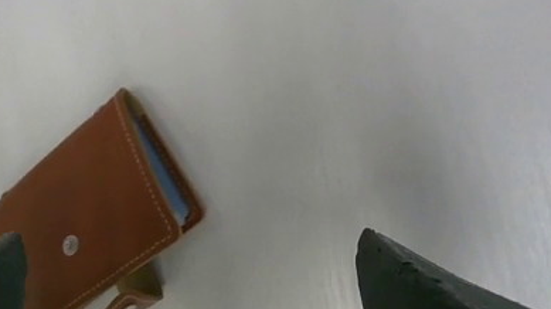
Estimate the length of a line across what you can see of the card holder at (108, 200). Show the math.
Physical span ≈ 8.8 cm
Edge pixels: (31, 171), (150, 304)
Apparent span = √((150 - 31)² + (304 - 171)²) = 178 px
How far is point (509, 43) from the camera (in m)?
0.198
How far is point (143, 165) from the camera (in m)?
0.240
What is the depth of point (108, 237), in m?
0.240
